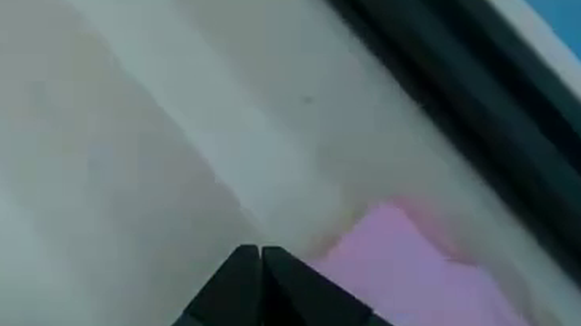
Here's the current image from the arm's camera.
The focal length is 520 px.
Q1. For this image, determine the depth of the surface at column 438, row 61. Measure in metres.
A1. approx. 0.134 metres

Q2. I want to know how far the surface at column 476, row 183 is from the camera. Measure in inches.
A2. approx. 5.4 inches

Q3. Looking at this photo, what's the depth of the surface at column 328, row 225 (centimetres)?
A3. approx. 12.8 centimetres

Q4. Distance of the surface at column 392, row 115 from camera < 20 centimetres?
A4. yes

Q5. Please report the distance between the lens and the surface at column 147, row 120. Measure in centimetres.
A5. approx. 12.5 centimetres

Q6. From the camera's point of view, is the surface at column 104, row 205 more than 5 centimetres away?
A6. yes

